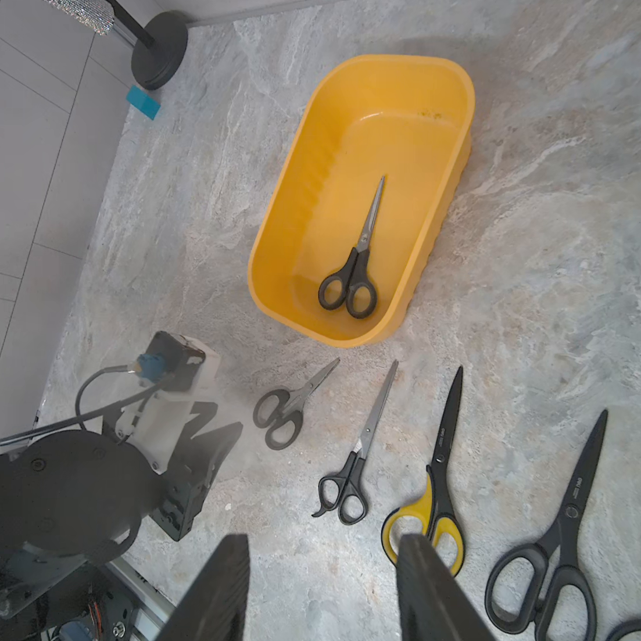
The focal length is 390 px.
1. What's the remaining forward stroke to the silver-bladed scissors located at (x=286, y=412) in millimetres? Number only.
288
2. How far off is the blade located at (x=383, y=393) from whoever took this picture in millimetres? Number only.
386
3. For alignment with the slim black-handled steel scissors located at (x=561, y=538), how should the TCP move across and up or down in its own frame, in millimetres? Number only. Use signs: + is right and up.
(181, -177)
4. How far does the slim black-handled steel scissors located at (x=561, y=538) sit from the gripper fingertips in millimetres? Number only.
288
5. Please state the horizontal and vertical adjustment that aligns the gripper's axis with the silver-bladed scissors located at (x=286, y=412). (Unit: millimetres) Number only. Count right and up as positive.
(-42, -186)
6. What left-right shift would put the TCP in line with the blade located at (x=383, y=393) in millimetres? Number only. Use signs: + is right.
58
